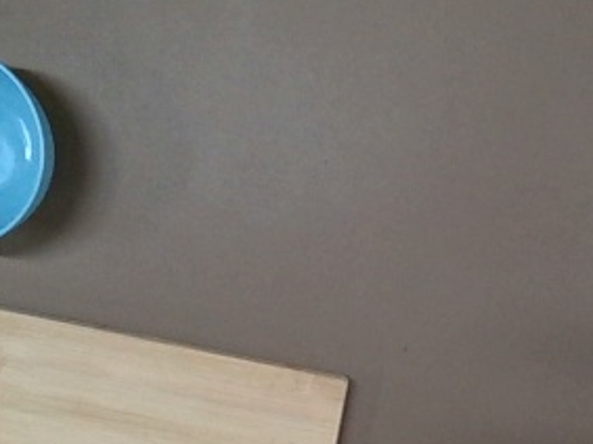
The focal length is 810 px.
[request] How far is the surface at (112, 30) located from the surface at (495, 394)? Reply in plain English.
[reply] The surface at (112, 30) and the surface at (495, 394) sit about 0.379 m from each other.
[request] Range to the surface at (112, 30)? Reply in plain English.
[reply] The estimated depth of the surface at (112, 30) from the camera is 0.624 m.
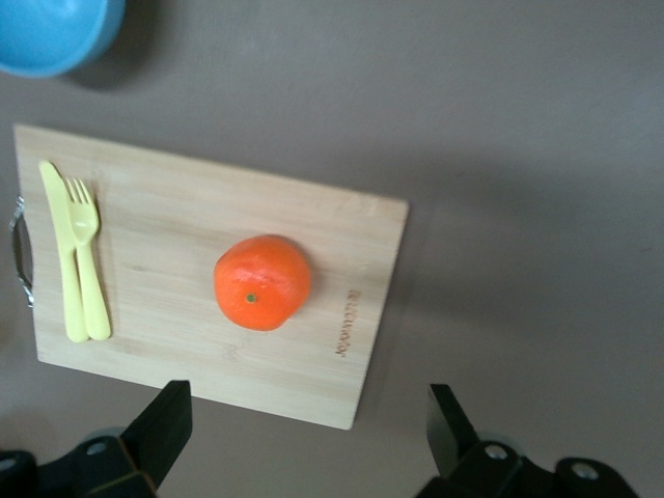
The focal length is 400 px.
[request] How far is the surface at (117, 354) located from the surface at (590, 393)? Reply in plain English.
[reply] The surface at (117, 354) and the surface at (590, 393) sit about 0.461 m from each other.
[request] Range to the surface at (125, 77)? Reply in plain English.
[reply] The estimated depth of the surface at (125, 77) from the camera is 0.317 m.
